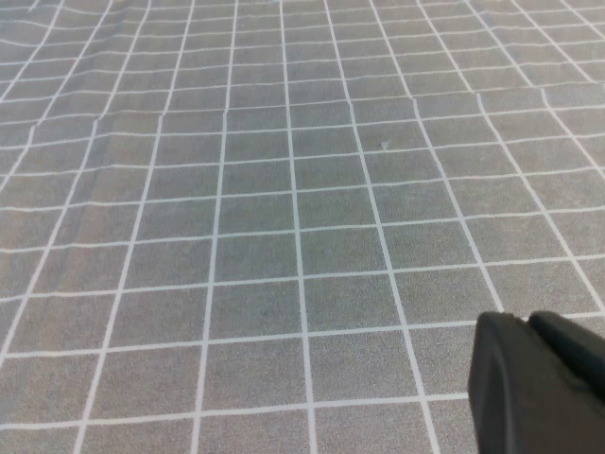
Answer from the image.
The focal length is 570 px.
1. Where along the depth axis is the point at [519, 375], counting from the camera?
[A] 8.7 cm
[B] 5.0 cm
A
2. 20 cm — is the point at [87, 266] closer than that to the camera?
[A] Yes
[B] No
B
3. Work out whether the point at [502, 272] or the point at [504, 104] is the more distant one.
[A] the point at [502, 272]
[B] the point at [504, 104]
B
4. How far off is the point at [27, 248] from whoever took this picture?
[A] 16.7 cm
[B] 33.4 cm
B
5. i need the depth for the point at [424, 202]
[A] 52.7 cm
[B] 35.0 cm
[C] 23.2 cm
B
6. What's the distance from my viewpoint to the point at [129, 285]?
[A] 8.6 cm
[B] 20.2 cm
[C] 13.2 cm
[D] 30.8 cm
D
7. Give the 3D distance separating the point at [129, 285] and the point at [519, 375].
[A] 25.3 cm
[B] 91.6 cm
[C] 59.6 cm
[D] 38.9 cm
A
